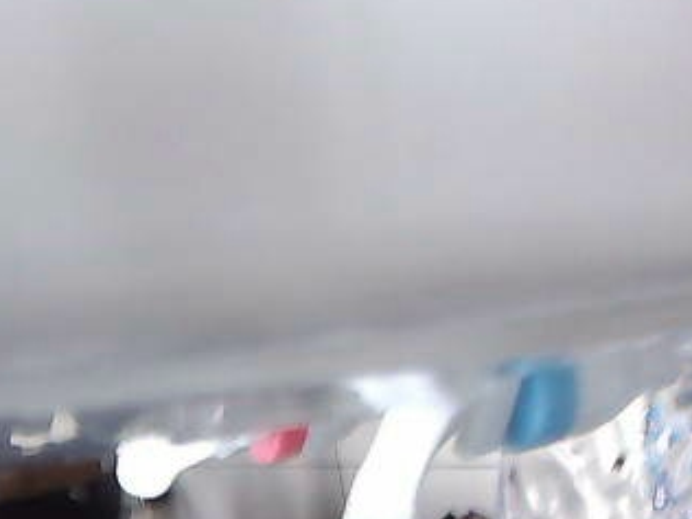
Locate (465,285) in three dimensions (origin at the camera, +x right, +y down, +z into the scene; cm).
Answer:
(0.9, 0.2, 7.7)

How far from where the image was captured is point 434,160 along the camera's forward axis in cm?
7.5

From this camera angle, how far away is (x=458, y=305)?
77 millimetres

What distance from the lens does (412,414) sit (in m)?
0.188

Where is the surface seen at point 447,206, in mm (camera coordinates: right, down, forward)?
(8, -4, 75)

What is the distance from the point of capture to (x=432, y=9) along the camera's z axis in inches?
3.05

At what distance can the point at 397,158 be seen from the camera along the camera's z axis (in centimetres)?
7.4

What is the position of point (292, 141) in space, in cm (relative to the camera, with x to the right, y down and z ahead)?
(-0.4, -0.8, 7.1)

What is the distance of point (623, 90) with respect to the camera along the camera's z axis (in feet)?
0.284

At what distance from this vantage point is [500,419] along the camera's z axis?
19.0 cm

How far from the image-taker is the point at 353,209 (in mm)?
72

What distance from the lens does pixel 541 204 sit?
0.080 metres
